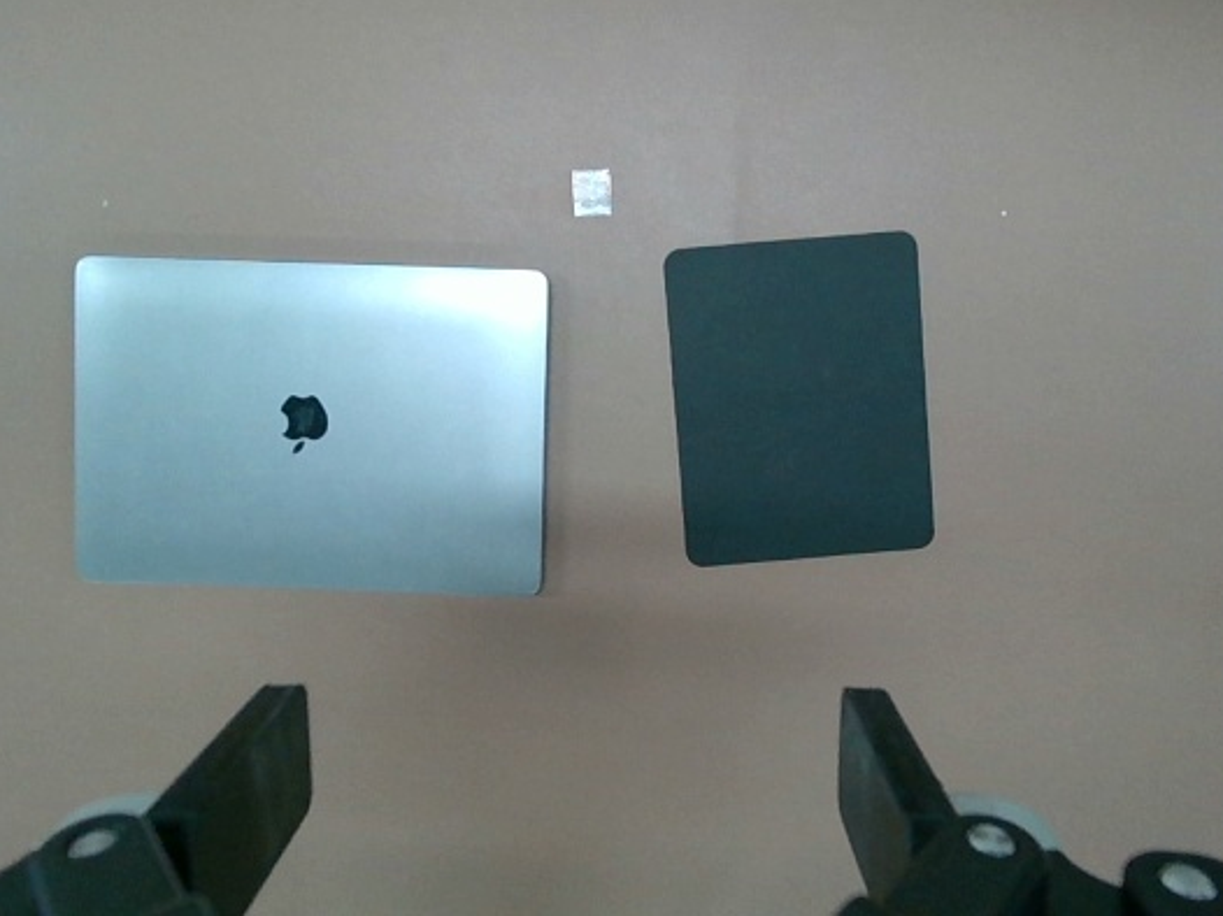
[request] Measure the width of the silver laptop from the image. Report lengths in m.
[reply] Roughly 0.209 m.
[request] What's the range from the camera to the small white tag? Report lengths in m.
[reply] Roughly 0.578 m.
